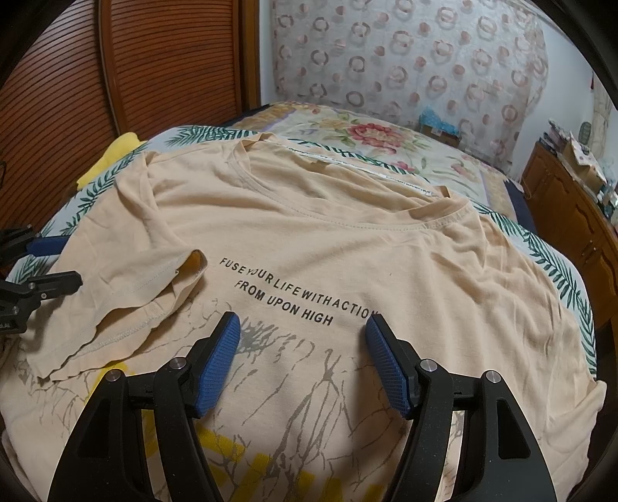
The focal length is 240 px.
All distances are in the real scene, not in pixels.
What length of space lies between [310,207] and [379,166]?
0.338 ft

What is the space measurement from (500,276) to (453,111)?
6.233 feet

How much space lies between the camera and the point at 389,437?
81 mm

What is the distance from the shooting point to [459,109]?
1.26 m

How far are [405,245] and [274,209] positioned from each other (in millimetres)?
100

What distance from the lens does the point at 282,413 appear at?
3.60 inches

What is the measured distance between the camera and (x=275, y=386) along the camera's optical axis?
10.0cm

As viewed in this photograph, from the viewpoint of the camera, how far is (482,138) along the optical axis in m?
1.30

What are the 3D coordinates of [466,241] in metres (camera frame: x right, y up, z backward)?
(0.127, 0.011, -0.154)

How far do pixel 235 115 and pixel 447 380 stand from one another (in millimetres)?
1363

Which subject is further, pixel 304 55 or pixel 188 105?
pixel 304 55

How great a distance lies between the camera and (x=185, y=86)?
0.72 meters

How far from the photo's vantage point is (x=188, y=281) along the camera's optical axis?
0.421 feet

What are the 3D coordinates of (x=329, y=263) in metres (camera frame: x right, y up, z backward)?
(0.017, -0.004, -0.147)

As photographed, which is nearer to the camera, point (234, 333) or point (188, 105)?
point (234, 333)

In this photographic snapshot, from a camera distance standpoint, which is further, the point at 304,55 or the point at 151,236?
the point at 304,55

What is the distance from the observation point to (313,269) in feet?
0.47
